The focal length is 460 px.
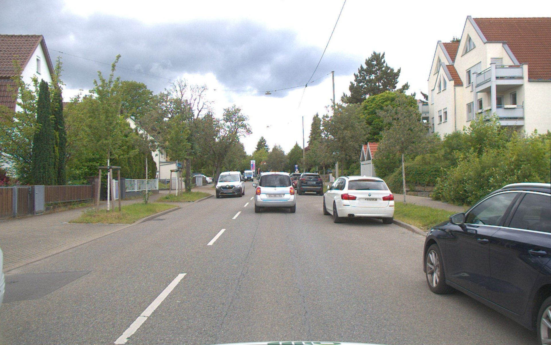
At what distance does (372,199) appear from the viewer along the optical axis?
1406 centimetres

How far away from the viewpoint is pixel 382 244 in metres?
10.4

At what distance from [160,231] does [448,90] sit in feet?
110

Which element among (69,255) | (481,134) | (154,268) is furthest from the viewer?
(481,134)

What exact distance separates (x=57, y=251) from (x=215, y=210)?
35.4 ft

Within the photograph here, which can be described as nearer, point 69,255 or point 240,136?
point 69,255

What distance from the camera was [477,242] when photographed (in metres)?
4.94

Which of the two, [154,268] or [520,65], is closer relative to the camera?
[154,268]

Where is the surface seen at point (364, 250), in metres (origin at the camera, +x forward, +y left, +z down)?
(9.58, -1.73, 1.59)

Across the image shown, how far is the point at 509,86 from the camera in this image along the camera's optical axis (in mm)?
32917

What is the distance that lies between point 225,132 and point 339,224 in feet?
118

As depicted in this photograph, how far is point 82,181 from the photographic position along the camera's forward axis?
22.5 metres

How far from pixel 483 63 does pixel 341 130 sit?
1258cm

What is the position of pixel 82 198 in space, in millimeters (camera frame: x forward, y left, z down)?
(22041, 9410, 1299)

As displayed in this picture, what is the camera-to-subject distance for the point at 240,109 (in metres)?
54.3

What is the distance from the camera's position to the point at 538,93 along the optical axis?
3230 centimetres

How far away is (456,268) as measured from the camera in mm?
5521

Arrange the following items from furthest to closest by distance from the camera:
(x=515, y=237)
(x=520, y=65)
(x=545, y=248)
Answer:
(x=520, y=65)
(x=515, y=237)
(x=545, y=248)

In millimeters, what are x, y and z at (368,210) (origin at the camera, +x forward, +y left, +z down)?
(13950, -2676, 1157)

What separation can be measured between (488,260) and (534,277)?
2.71 ft

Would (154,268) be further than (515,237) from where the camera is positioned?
Yes

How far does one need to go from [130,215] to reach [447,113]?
103 ft

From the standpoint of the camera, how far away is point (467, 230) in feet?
17.4
